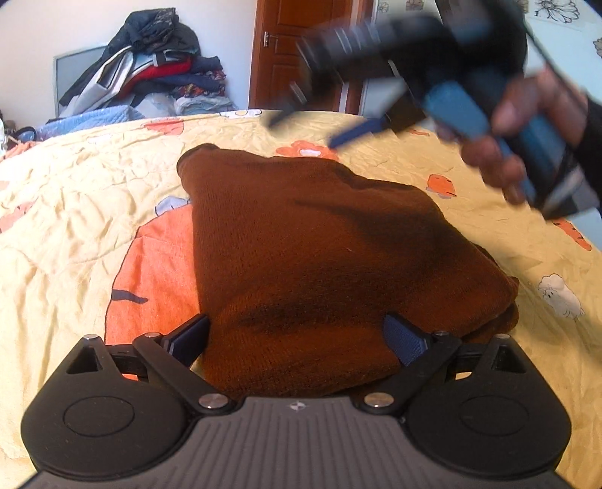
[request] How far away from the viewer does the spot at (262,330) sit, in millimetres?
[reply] It's roughly 119 mm from the lens.
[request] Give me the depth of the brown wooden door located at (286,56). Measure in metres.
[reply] I'd estimate 2.186 m.
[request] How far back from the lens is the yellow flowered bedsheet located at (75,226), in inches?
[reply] Somewhere near 8.6 in.
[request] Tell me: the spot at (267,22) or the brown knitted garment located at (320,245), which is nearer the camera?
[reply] Going with the brown knitted garment located at (320,245).
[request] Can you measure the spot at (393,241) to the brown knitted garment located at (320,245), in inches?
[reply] Best guess: 1.9 in.
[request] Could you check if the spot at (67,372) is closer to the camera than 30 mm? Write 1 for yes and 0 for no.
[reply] 0
